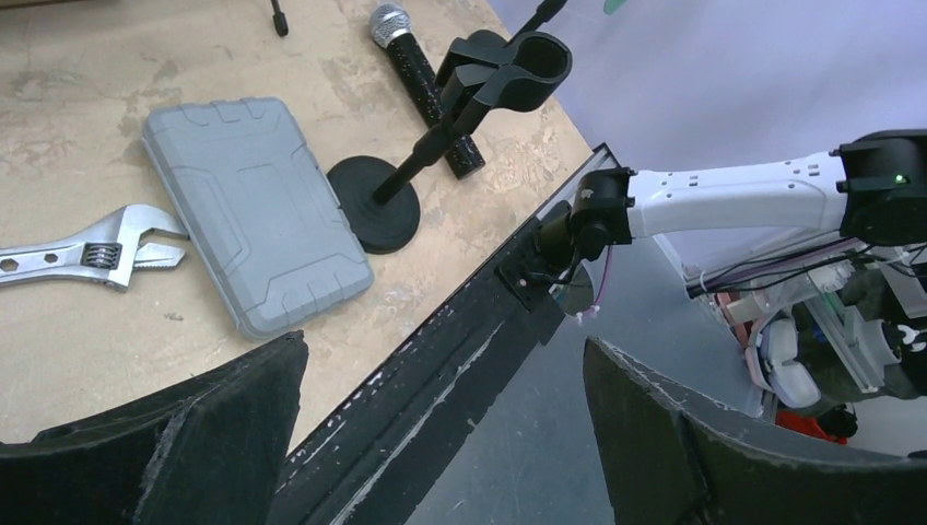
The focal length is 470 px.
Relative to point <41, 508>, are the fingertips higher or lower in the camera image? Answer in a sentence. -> In the camera image, the fingertips appear higher than point <41, 508>.
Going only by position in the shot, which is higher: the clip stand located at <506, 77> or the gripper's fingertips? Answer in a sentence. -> In the shot, the clip stand located at <506, 77> appears higher than the gripper's fingertips.
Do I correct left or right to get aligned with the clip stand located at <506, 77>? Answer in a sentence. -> To bring the tool in line with the clip stand located at <506, 77>, nudge it right.
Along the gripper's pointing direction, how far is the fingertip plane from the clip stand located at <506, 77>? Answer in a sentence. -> In the pointing direction, the distance still to close between the jaws and the clip stand located at <506, 77> is 8.8 in.
